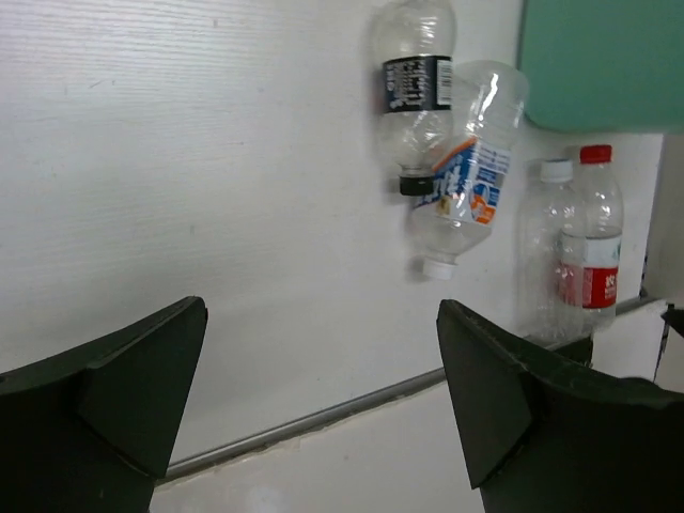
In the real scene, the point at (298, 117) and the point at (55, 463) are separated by 31cm, point to point.
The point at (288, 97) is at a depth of 34cm.
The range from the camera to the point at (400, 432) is 48cm.
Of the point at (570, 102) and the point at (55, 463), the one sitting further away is the point at (570, 102).
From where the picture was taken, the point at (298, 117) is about 34cm away.
